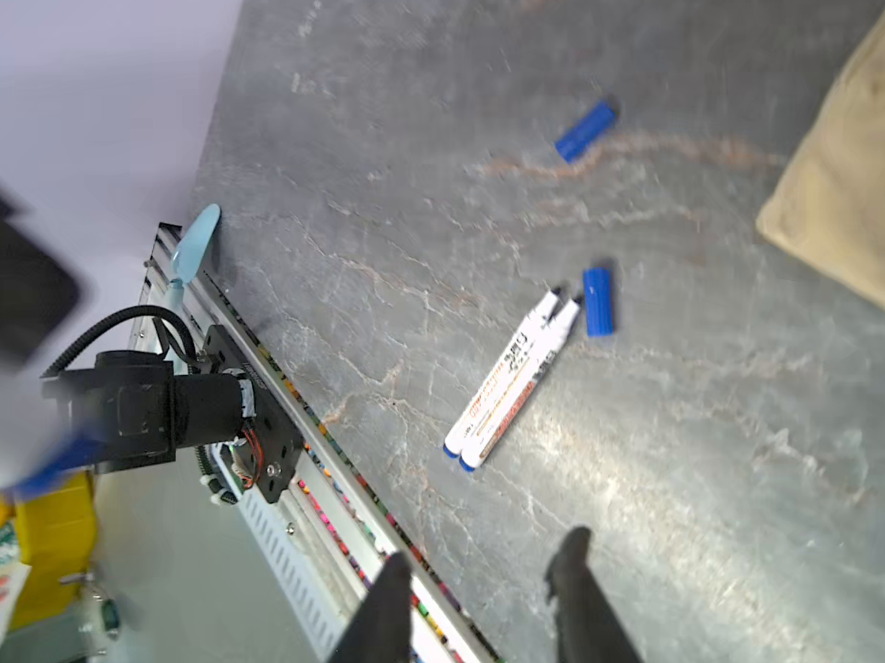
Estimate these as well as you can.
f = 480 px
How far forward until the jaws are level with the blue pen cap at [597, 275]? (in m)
0.173
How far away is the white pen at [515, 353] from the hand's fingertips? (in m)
0.190
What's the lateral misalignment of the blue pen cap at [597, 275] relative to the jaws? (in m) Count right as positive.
0.063
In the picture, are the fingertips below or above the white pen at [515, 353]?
below
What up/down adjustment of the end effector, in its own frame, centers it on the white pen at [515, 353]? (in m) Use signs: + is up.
-0.064
